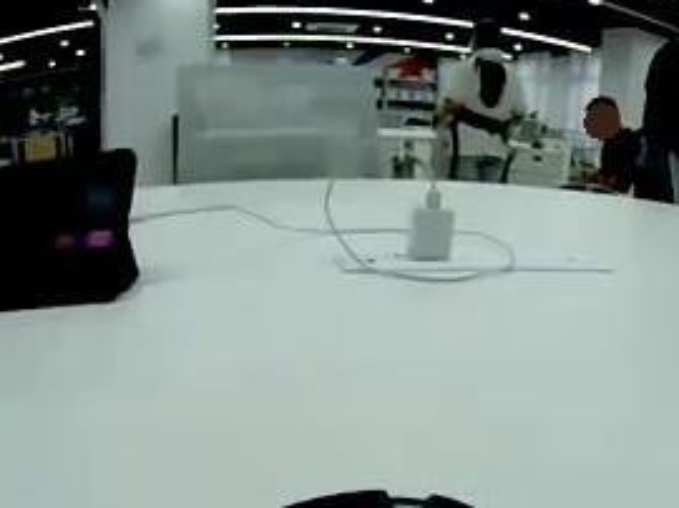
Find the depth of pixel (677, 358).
About 13.2in

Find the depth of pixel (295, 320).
About 15.3in

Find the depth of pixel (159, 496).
About 7.9in

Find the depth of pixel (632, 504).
About 7.6in

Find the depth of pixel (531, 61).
About 224.3in

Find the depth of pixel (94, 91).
About 181.6in

